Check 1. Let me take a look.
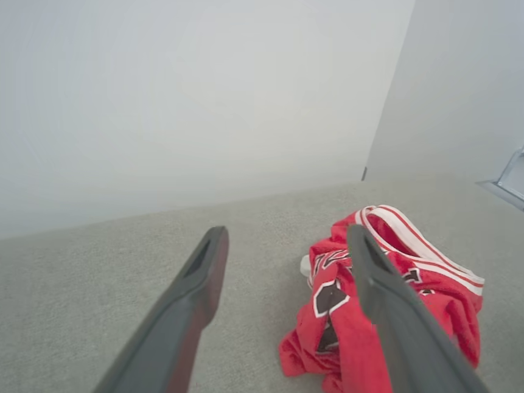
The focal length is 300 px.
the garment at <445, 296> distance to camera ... 21.6 cm
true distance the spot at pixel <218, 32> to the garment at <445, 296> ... 49.7 cm
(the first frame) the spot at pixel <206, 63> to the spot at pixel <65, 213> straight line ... 36.6 cm
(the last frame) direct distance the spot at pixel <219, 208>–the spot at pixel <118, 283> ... 18.4 cm
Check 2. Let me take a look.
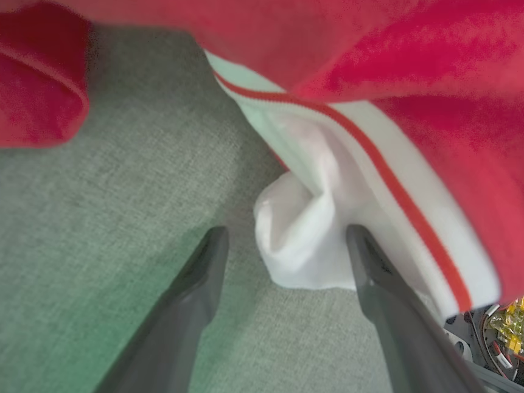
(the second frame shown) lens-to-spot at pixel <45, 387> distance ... 10.2 cm
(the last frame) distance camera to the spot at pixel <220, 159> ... 12.1 cm
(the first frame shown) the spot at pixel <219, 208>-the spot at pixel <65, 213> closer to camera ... the spot at pixel <219, 208>
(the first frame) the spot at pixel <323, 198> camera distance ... 52.5 cm
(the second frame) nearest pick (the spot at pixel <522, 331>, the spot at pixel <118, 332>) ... the spot at pixel <118, 332>
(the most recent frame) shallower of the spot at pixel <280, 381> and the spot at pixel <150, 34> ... the spot at pixel <150, 34>
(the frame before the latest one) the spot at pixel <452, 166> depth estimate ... 108.7 cm
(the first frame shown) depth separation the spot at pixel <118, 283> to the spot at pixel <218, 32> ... 14.9 cm
